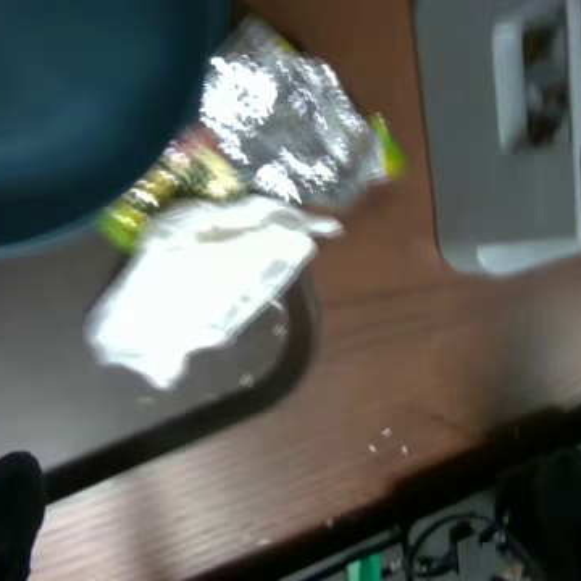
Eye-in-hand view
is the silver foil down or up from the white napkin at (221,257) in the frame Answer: Up
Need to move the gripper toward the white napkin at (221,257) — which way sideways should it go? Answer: Left
